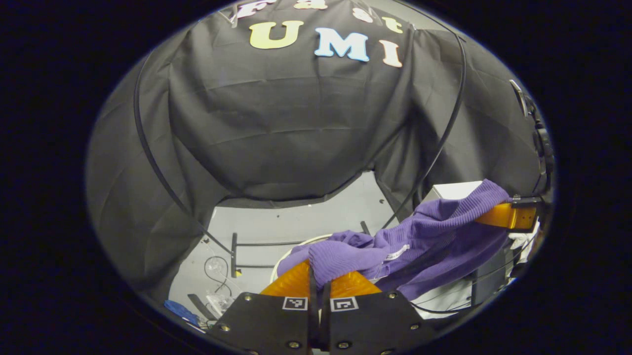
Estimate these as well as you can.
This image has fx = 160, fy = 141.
Which is farther out, the point at 247,247 or the point at 214,115? Reply in plain English.
Checking the point at 247,247 against the point at 214,115, the farther from the camera turns out to be the point at 247,247.
What's the distance to the point at 240,215 from the camera position? Round it. Reply in plain English.
In this image, the depth of the point at 240,215 is roughly 102 centimeters.
Looking at this photo, what's the depth of the point at 344,138? Round it. Reply in plain English.
The point at 344,138 appears at a camera distance of 102 centimeters.
